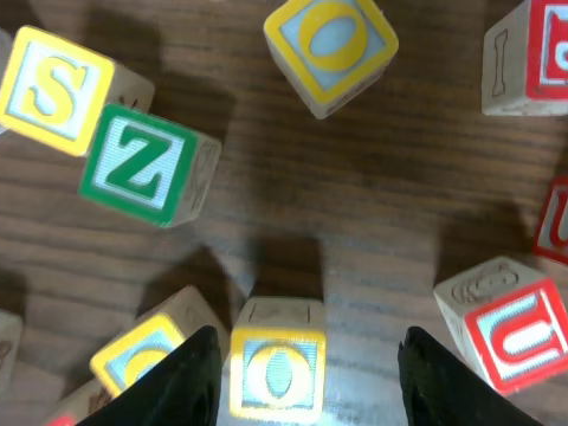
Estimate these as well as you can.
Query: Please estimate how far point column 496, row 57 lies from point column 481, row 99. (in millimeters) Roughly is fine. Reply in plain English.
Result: The distance separating point column 496, row 57 and point column 481, row 99 is roughly 16 millimetres.
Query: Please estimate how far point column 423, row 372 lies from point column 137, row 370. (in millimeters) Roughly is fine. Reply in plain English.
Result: The distance separating point column 423, row 372 and point column 137, row 370 is roughly 90 millimetres.
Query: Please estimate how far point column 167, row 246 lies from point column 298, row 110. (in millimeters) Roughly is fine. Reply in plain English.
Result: The distance separating point column 167, row 246 and point column 298, row 110 is roughly 71 millimetres.
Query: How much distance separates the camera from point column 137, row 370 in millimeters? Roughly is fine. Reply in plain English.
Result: From where the picture was taken, point column 137, row 370 is about 122 millimetres away.
